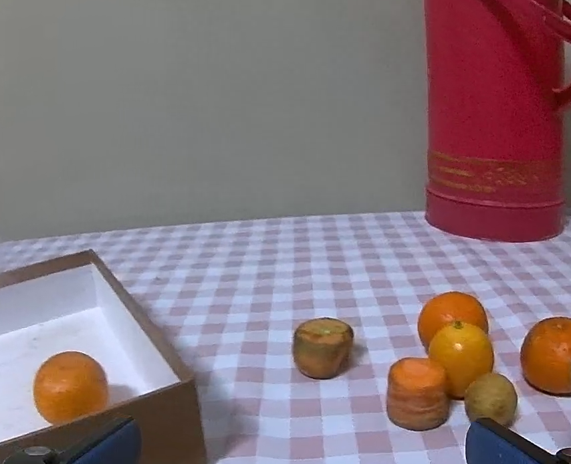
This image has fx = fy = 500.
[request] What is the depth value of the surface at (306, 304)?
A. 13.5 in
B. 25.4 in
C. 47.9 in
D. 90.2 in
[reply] A.
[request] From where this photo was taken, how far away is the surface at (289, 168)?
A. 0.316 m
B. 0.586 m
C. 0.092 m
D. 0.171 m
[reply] B.
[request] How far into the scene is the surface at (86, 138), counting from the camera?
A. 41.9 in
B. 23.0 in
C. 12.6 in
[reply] B.
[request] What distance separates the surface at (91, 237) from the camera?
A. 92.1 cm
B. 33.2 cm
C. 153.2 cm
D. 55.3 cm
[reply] D.
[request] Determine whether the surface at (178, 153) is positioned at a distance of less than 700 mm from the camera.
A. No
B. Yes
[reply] B.
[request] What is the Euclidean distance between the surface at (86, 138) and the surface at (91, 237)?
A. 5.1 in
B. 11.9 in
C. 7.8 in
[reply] A.
